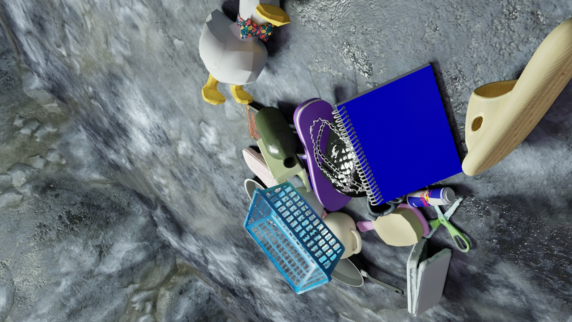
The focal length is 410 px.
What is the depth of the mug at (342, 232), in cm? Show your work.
Edge pixels: (334, 212), (354, 254)
Real span parallel to the image plane ≈ 12.0 cm
Apparent span = √((354 - 334)² + (254 - 212)²) = 47 px
Depth = focal length · real span / apparent span = 410 · 12.0 / 47 = 104.7 cm
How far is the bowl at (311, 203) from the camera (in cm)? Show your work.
Edge pixels: (297, 187), (322, 217)
Real span parallel to the image plane ≈ 10.5 cm
Apparent span = √((322 - 297)² + (217 - 187)²) = 39 px
Depth = focal length · real span / apparent span = 410 · 10.5 / 39 = 110.4 cm
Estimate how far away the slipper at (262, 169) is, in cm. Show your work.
Edge pixels: (247, 147), (269, 187)
Real span parallel to the image plane ≈ 12.8 cm
Apparent span = √((269 - 247)² + (187 - 147)²) = 46 px
Depth = focal length · real span / apparent span = 410 · 12.8 / 46 = 114.1 cm
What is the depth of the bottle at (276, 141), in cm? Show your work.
Edge pixels: (264, 107), (292, 167)
Real span parallel to the image plane ≈ 14.9 cm
Apparent span = √((292 - 264)² + (167 - 107)²) = 66 px
Depth = focal length · real span / apparent span = 410 · 14.9 / 66 = 92.6 cm
